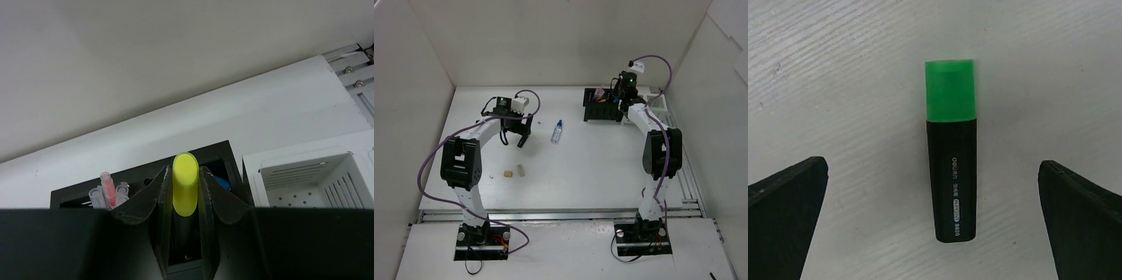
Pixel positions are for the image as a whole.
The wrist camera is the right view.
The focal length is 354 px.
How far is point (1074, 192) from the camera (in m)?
0.11
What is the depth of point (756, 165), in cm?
20.2
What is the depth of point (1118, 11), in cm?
19.7
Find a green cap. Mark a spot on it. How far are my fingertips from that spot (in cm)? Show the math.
Where the fingertips would meet: pixel (930, 166), depth: about 14.9 cm
Green cap: pixel (951, 92), depth: about 18.5 cm
Ahead = object depth - fingertip depth = 18.5 - 14.9 = 3.6 cm
Right of the fingertips: about 0.9 cm
Down from the fingertips: about -3.5 cm
Distance = sqrt(ahead^2 + right^2 + down^2) = sqrt(3.6^2 + 0.9^2 + (-3.5)^2) = 5.1 cm
